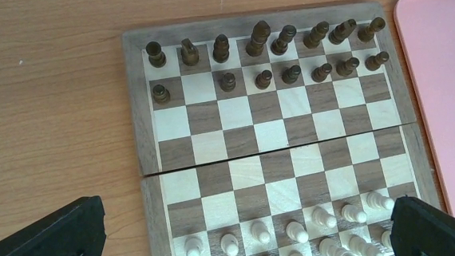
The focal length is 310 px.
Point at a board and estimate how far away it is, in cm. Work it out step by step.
Location: (247, 154)
Edge pixels: (141, 172), (420, 139)
Size in the image = sqrt((420 - 141)^2 + (172 - 139)^2) = 281 px
Actual size ≈ 28.5 cm
Distance from the camera = focal length * actual size / size in the image = 310 * 28.5 / 281 = 31.4 cm
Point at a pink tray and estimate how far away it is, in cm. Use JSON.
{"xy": [450, 26], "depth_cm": 38.9}
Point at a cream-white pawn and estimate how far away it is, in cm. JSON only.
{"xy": [358, 246], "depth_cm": 28.6}
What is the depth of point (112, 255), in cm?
28.9
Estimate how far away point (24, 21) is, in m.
0.320
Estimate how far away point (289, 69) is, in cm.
30.4
